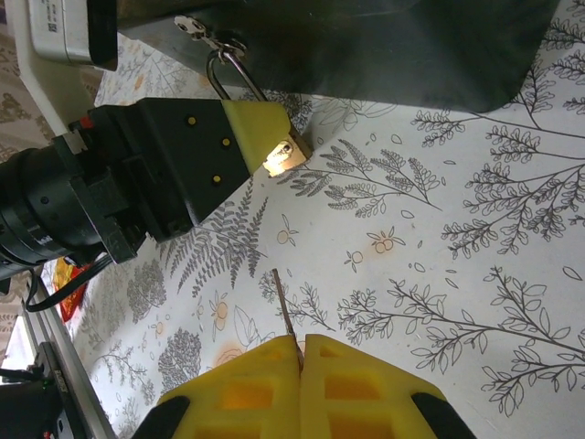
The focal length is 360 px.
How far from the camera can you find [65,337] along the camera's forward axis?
429 mm

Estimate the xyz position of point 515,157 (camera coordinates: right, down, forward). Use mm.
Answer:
(81, -23, 130)

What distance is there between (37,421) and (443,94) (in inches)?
18.25

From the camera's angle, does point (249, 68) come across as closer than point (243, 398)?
No

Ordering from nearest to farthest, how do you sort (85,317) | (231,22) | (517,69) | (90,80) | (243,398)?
(243,398) → (517,69) → (231,22) → (85,317) → (90,80)

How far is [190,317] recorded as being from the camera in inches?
9.93

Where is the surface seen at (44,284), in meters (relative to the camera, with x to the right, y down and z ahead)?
(-0.386, 0.101, 0.543)

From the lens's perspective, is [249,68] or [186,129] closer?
[186,129]

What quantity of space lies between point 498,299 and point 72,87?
19.8cm

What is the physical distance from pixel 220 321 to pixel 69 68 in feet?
0.524

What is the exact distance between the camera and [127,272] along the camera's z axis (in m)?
0.342

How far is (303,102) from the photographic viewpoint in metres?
0.217

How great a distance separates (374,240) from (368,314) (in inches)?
1.30

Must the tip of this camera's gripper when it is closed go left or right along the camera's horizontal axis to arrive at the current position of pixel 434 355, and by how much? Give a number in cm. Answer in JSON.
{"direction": "right", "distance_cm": 5.2}

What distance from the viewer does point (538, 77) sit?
0.130m

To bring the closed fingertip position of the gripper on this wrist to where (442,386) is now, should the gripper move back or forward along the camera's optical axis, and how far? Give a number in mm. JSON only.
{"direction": "forward", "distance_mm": 37}

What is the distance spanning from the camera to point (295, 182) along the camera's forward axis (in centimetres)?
20.7

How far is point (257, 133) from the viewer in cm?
17.0

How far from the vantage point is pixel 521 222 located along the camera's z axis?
0.124m

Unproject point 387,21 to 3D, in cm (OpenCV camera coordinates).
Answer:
(2.6, -5.6, 10.0)

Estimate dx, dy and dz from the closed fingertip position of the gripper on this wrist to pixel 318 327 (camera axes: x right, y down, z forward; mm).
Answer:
(10, 18, 82)

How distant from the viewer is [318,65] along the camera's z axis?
15.9cm

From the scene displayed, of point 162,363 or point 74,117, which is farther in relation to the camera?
point 162,363

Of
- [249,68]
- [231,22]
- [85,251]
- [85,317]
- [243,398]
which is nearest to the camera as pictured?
[243,398]

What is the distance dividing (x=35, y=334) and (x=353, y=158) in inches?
22.46

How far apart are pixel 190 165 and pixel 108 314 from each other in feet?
0.880

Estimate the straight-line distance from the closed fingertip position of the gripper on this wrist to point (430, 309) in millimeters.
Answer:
70
